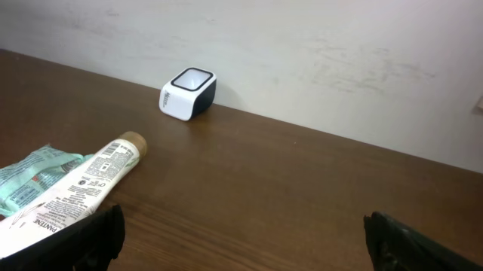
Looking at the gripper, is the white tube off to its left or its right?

left

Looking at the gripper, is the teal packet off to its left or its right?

left

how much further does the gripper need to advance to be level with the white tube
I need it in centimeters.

14.0

